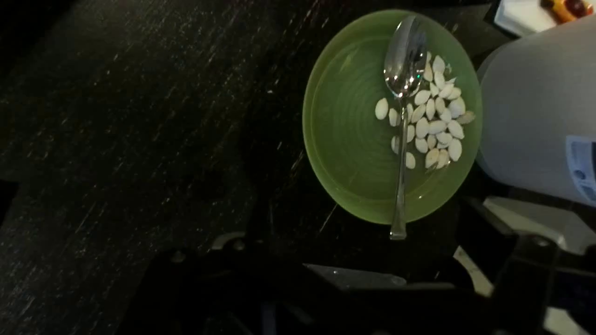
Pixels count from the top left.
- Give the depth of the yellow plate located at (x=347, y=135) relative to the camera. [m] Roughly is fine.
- 0.30 meters.
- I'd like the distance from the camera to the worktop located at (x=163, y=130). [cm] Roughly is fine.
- 25 centimeters.
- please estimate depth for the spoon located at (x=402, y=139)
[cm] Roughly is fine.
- 31 centimeters.
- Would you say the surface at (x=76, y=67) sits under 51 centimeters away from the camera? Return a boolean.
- True
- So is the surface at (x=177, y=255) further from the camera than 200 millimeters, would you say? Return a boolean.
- False
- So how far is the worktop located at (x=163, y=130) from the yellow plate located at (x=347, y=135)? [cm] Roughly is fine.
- 15 centimeters.
